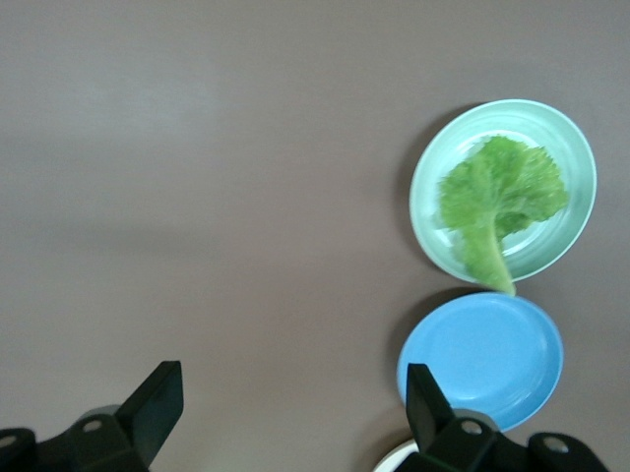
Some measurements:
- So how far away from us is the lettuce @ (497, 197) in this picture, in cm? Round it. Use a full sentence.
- The lettuce @ (497, 197) is at a depth of 41 cm.
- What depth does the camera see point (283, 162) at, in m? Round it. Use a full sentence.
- Relative to the camera, point (283, 162) sits at a depth of 0.42 m.
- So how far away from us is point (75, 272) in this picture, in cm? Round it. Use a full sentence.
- Measured from the camera, point (75, 272) is 45 cm away.
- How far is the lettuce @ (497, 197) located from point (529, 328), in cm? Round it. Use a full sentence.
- A straight line from the lettuce @ (497, 197) to point (529, 328) would be 18 cm long.
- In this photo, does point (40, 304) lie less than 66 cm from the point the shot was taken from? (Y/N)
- Y
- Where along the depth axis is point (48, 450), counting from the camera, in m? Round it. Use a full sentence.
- The camera is separated from point (48, 450) by 0.10 m.
